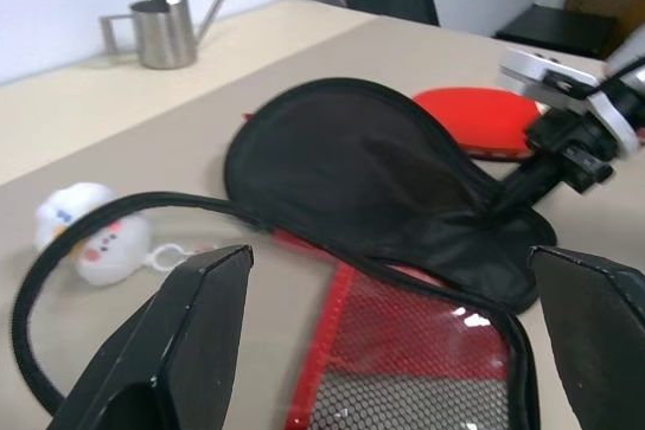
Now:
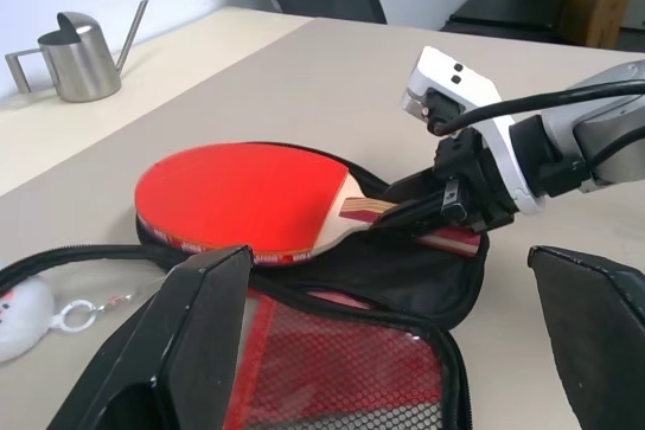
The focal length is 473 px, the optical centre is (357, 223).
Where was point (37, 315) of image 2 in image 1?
[135, 250]
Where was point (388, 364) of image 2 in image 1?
[458, 337]
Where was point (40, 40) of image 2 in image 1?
[132, 7]
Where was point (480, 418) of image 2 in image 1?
[542, 396]
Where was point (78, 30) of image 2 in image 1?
[169, 0]
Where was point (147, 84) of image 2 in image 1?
[220, 60]
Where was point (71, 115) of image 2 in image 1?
[150, 79]
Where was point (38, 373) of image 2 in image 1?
[134, 304]
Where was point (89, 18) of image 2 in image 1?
out of view
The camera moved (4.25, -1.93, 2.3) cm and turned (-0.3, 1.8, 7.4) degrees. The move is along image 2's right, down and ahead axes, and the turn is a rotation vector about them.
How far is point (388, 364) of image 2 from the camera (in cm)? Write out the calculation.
In image 1: (458, 337)
Lens distortion: small
With the camera's turn undone = (458, 337) rotated by (0.3, -1.8, -7.4) degrees = (456, 321)
Parallax in x = 456 - 388 = 68 px
Pixels from centre = 456 - 357 = 99 px
Depth = (focal length * move right - pixels from centre * move ahead) / parallax = (473 * 4.25 - 99 * 2.3) / 68 = (2010.25 - 227.7) / 68 = 1782.55 / 68 = 26.2 cm
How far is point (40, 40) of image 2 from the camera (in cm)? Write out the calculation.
In image 1: (132, 7)
Lens distortion: small
With the camera's turn undone = (132, 7) rotated by (0.3, -1.8, -7.4) degrees = (86, 33)
Parallax in x = 86 - 40 = 46 px
Pixels from centre = 86 - 357 = -271 px
Depth = (focal length * move right - pixels from centre * move ahead) / parallax = (473 * 4.25 - (-271) * 2.3) / 46 = (2010.25 - (-623.3)) / 46 = 2633.55 / 46 = 57.3 cm
